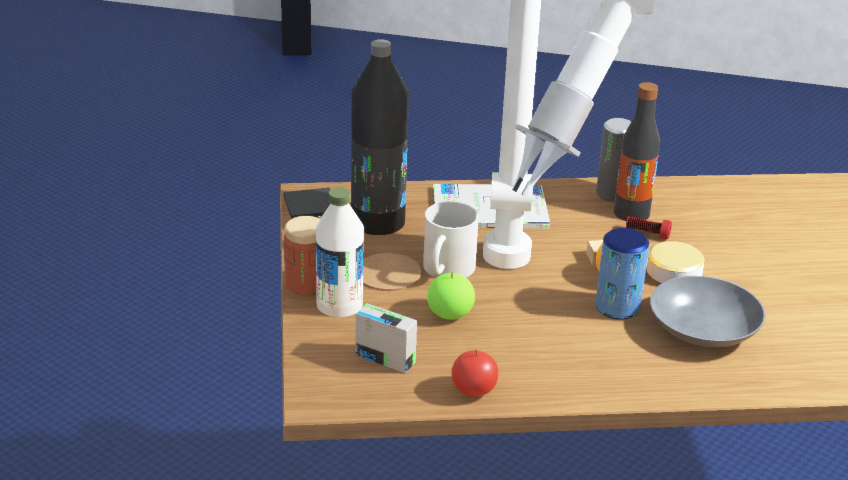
Between the tile seen at [307, 202] and the point at [491, 378], the object deeper in the scene is the tile seen at [307, 202].
Between the bolt seen at [650, 226] and the point at [158, 91], the object deeper in the scene is the point at [158, 91].
The 3D distance between the tile seen at [307, 202] and the bottle seen at [379, 144] comes to 0.21 m.
The estimated depth of the bottle seen at [379, 144] from the camera is 2.07 m.
By my estimate, the bowl seen at [707, 310] is 2.00 m from the camera.
The depth of the point at [470, 265] is 2.06 m.
The point at [719, 340] appears at a camera distance of 1.88 m.
